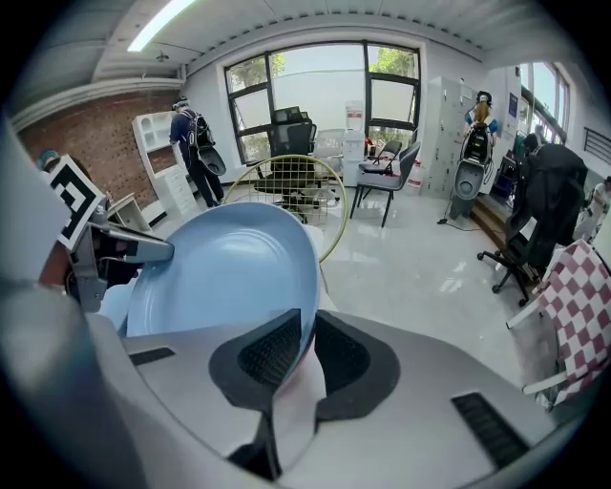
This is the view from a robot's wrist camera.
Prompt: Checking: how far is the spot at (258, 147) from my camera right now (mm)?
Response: 2654

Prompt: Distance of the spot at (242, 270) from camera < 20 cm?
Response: yes

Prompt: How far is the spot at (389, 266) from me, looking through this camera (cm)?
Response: 97.1

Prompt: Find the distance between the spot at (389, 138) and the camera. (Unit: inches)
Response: 81.2

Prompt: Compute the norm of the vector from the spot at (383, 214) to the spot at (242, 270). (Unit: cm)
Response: 167.8

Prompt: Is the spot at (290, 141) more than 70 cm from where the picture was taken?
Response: yes

